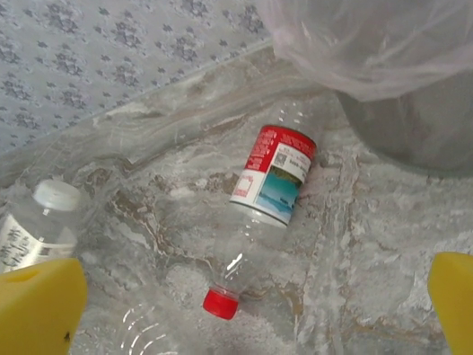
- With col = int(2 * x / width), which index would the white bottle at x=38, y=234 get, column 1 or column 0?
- Column 0
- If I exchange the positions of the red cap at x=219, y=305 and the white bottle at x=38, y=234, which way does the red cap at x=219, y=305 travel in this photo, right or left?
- Left
